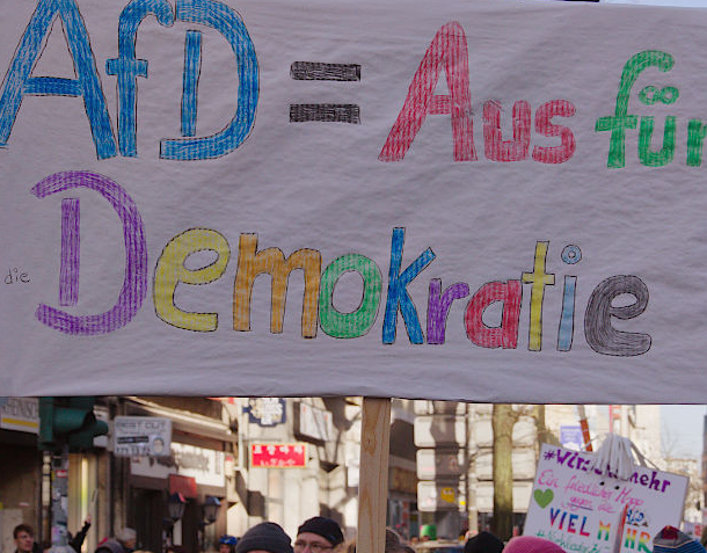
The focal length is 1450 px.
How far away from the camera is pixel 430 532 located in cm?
2733

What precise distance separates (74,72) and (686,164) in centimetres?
178

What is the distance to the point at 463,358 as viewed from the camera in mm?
4062

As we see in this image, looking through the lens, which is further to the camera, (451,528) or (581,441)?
(581,441)

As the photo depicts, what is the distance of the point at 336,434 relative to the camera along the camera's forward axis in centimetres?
4271

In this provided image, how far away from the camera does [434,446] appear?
95.4 ft

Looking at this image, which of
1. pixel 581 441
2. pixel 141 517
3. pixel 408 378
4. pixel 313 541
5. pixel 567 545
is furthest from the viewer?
pixel 581 441

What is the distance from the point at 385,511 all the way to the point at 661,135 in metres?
1.35

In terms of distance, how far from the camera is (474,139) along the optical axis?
417 centimetres

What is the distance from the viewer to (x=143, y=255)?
4104 mm

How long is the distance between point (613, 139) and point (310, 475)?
36206mm

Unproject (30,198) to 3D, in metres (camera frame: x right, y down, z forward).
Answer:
(-0.91, -0.22, 4.12)

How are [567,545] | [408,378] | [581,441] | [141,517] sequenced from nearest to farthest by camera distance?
[408,378], [567,545], [141,517], [581,441]

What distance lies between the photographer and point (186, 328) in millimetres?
4067

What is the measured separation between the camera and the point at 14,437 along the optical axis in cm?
2047

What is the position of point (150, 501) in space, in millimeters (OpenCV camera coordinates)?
(-3980, 4400, 28525)

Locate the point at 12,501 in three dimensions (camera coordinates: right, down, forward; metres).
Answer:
(-5.02, 3.31, 21.46)

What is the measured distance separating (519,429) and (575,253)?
103 ft

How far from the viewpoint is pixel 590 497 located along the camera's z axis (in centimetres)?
1179

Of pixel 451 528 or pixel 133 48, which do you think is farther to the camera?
pixel 451 528

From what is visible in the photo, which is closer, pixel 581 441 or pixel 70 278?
pixel 70 278

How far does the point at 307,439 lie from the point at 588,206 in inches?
1391

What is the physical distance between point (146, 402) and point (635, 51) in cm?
2466
